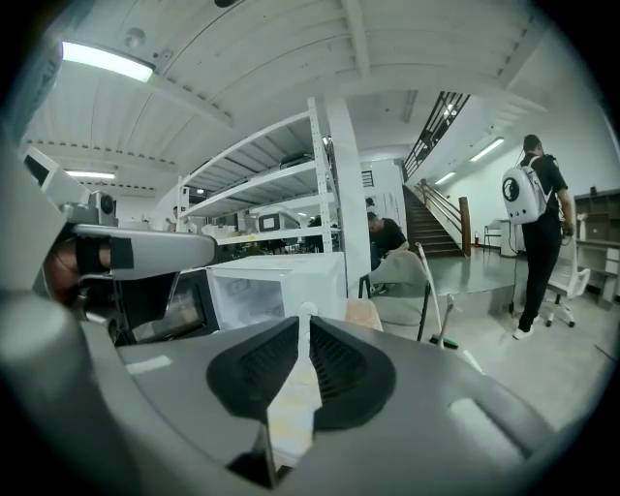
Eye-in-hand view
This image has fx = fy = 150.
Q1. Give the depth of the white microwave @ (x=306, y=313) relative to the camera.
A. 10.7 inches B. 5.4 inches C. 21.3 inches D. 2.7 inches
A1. A. 10.7 inches

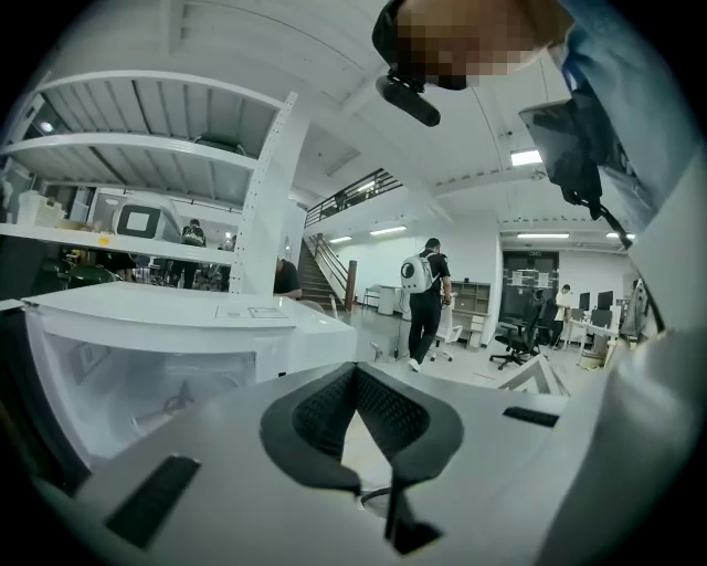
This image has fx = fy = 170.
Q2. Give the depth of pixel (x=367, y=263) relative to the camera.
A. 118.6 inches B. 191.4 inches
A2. B. 191.4 inches

